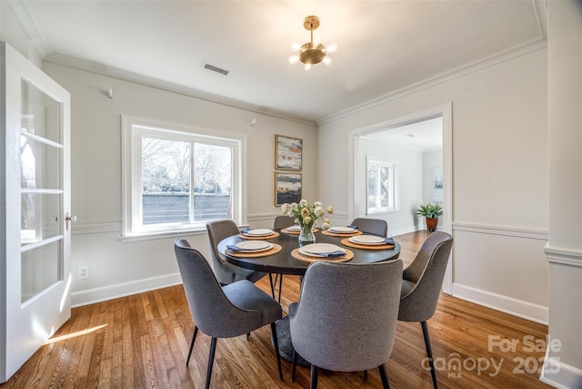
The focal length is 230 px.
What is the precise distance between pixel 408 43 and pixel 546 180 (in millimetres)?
1690

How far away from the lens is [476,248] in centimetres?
245

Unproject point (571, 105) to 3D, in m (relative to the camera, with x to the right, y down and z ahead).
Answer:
(1.63, -0.52, 1.36)

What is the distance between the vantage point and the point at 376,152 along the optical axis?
19.0 ft

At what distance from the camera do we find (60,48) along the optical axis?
213cm

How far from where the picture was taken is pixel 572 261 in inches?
52.8

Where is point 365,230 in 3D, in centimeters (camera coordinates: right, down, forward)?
(77, 38, 244)

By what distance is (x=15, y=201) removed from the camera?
1.51m

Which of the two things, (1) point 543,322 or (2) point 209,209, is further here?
(2) point 209,209

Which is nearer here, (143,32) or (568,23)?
(568,23)

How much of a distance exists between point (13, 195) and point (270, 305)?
1.78 metres

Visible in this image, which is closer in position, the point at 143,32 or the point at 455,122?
the point at 143,32

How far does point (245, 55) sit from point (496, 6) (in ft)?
6.44

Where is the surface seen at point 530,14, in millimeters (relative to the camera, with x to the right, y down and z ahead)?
(1777, -1335, 1732)

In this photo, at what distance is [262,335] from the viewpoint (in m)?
1.90

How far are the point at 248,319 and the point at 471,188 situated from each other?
8.40 ft

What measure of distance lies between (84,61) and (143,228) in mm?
1815

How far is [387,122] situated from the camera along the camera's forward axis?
316cm

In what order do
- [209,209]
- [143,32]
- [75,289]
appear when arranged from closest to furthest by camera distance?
[143,32]
[75,289]
[209,209]

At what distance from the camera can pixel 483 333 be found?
190cm

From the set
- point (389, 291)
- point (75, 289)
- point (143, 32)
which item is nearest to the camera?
point (389, 291)

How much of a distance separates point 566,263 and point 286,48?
249 centimetres

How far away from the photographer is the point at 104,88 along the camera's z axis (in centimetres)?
249
